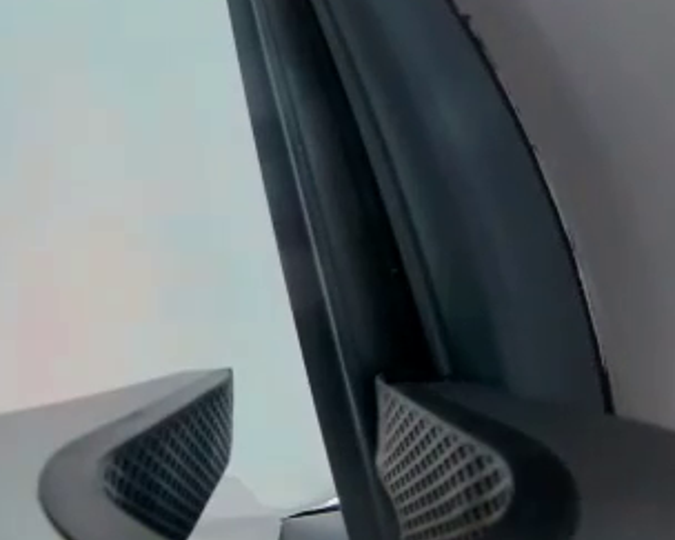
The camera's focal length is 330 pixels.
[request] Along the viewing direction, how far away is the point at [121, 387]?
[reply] In this image, the depth of the point at [121, 387] is roughly 0.207 meters.
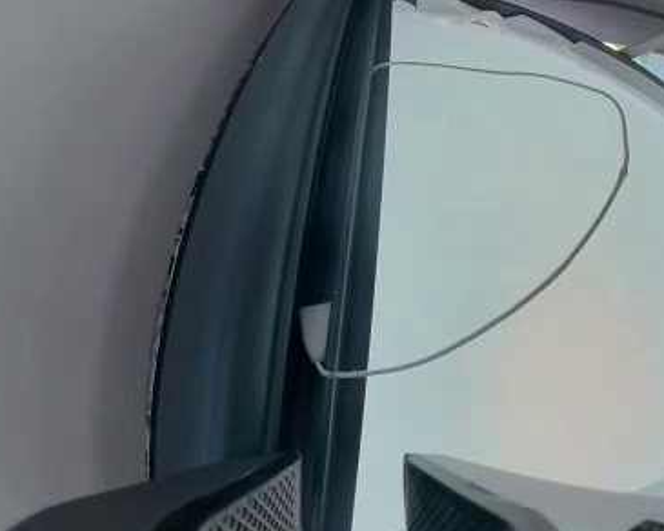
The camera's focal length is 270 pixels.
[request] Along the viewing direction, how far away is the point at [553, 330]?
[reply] In this image, the depth of the point at [553, 330] is roughly 0.206 meters.
